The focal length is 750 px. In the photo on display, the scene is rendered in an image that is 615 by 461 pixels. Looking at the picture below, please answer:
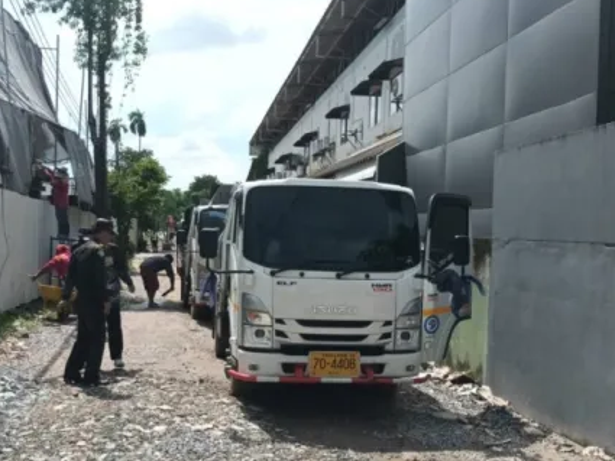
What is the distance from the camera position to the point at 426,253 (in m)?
7.61

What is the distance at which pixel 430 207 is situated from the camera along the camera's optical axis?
24.0ft

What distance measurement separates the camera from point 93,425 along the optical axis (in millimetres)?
6479

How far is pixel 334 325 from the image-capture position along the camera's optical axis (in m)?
6.87

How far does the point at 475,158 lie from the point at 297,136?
28332mm

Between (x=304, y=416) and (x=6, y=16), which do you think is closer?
(x=304, y=416)

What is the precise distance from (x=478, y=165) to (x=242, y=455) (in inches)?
237

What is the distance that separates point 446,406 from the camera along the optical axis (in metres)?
7.93

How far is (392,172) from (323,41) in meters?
16.4

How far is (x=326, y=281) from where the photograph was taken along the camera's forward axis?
6.87 metres

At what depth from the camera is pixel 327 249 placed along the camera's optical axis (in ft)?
23.1

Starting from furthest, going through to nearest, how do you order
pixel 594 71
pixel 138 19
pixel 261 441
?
1. pixel 138 19
2. pixel 594 71
3. pixel 261 441

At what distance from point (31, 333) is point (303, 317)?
627cm

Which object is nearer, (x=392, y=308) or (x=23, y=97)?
(x=392, y=308)

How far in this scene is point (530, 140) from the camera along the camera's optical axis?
8982 millimetres

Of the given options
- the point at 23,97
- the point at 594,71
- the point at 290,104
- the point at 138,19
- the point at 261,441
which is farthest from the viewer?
the point at 290,104

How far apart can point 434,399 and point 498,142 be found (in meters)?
3.54

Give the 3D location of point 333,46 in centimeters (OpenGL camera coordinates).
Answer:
(100, 713, -2918)

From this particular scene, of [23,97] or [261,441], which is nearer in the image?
[261,441]

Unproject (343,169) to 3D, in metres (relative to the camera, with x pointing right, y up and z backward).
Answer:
(1.04, 1.76, -21.83)

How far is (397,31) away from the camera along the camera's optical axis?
18144 millimetres

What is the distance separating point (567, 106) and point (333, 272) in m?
3.36

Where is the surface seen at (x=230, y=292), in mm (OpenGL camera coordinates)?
(-799, -647, -7761)
